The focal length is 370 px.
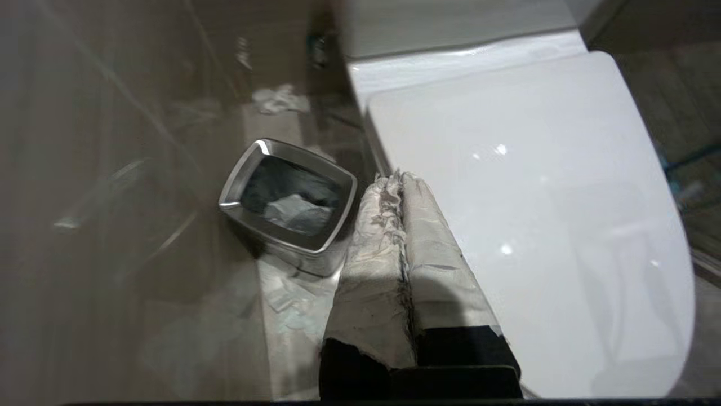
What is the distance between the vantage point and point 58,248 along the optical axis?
11.33 inches

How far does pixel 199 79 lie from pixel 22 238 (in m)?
0.561

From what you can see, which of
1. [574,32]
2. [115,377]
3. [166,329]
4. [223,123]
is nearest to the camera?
[115,377]

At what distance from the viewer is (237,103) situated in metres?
1.034

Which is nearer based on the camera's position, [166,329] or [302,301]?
[166,329]

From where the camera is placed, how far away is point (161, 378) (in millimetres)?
410

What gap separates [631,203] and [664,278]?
10.5cm

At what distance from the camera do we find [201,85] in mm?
744

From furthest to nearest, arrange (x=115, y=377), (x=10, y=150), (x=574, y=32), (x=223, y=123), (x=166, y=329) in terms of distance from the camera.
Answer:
(x=223, y=123) → (x=574, y=32) → (x=166, y=329) → (x=115, y=377) → (x=10, y=150)

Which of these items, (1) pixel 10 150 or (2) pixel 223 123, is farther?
(2) pixel 223 123

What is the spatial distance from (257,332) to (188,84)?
0.526m

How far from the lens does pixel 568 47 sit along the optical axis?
0.595 m

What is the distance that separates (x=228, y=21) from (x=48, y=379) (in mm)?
760

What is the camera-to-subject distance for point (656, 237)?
0.485 m

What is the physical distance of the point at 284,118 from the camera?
109.7 cm

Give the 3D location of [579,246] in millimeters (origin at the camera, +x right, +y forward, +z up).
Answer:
(286, 483, -49)

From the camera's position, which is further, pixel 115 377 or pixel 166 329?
pixel 166 329

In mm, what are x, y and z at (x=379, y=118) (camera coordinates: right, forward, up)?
(25, 544, 134)

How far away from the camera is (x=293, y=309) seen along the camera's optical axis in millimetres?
870

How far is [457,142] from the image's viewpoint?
1.744 ft

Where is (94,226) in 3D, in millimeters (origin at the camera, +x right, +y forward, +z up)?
(-250, 337, -16)

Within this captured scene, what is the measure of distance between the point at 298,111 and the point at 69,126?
81.7 cm

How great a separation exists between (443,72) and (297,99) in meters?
0.611
